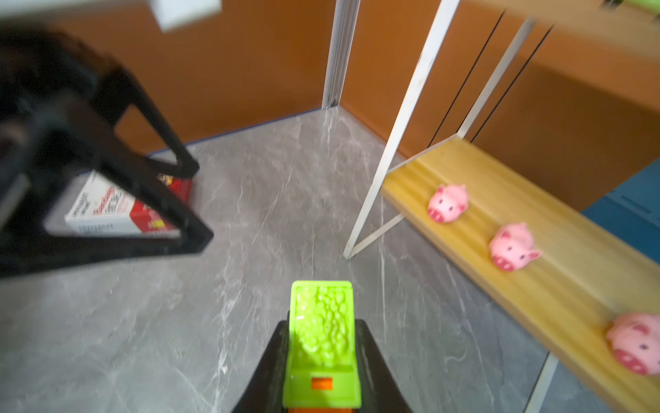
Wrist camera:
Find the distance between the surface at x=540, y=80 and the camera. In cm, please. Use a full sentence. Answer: Measured from the camera, the surface at x=540, y=80 is 37.1 centimetres away.
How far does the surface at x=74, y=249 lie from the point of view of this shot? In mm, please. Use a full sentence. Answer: The camera sees the surface at x=74, y=249 at a depth of 93 millimetres.
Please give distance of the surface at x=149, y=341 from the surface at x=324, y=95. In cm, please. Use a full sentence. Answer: Measured point to point, the surface at x=149, y=341 and the surface at x=324, y=95 are 68.4 centimetres apart.
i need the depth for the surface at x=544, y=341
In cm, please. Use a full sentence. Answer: The range from the camera to the surface at x=544, y=341 is 18.7 centimetres.
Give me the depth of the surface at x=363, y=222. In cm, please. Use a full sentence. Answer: The estimated depth of the surface at x=363, y=222 from the camera is 31.5 centimetres.
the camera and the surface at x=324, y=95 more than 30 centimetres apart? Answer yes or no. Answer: yes
